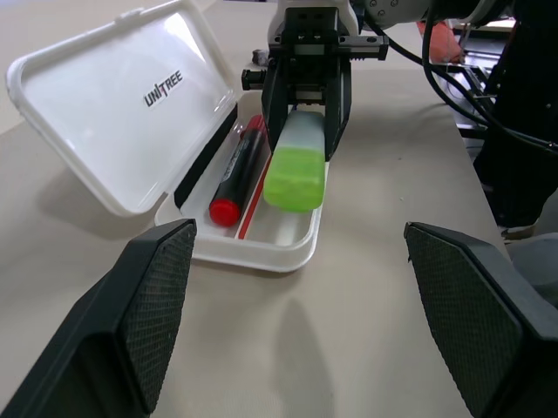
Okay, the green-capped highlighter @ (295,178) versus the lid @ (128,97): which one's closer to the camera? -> Pretty sure it's the green-capped highlighter.
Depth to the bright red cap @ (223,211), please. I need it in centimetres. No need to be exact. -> 20 centimetres.
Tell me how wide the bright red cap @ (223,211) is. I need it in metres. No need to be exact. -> 0.02 metres wide.
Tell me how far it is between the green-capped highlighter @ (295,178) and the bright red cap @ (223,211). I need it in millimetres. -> 61 millimetres or so.
